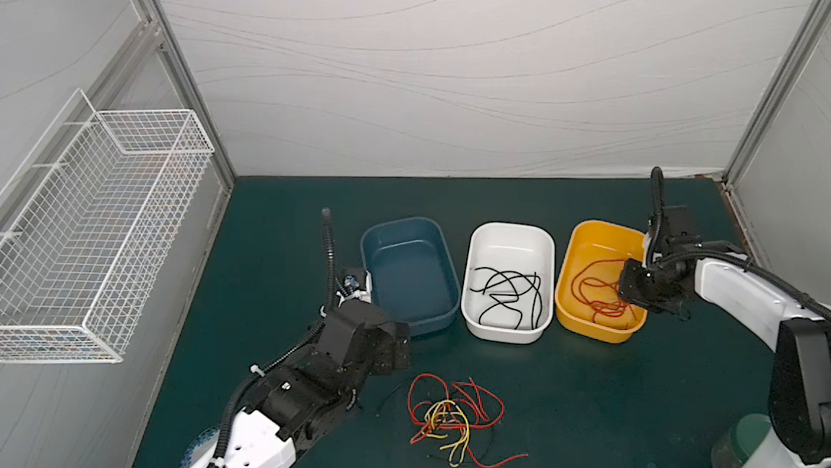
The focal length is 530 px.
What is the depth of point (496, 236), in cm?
106.2
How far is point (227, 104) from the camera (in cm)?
109.7
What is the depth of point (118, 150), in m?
0.81
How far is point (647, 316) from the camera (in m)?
0.93
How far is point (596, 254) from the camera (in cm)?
109.3
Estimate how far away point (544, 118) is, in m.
1.16
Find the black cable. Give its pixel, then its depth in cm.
(505, 288), 104.2 cm
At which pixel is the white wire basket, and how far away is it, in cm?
(71, 256), 69.7 cm
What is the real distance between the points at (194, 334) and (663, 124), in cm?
105.2
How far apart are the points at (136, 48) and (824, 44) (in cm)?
121.3
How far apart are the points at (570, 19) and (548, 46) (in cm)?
6.2
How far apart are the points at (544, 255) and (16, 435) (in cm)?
84.8
